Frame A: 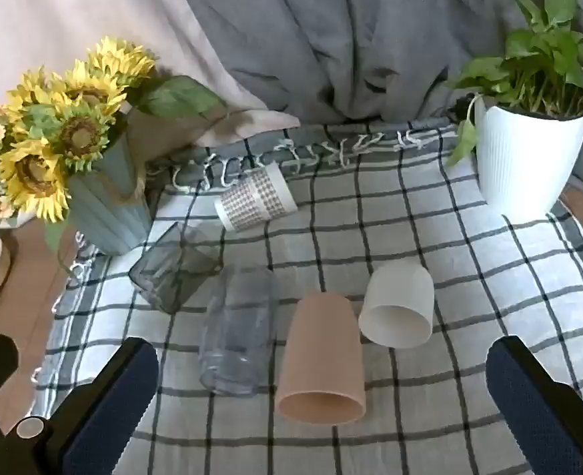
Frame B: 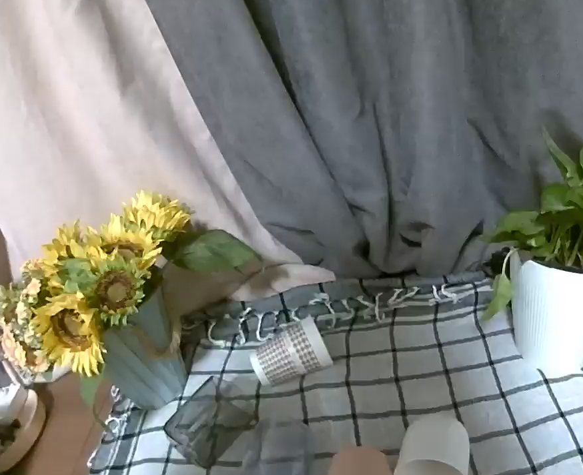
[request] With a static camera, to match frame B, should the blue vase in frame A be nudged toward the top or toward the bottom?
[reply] toward the bottom
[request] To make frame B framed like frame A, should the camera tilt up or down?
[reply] down
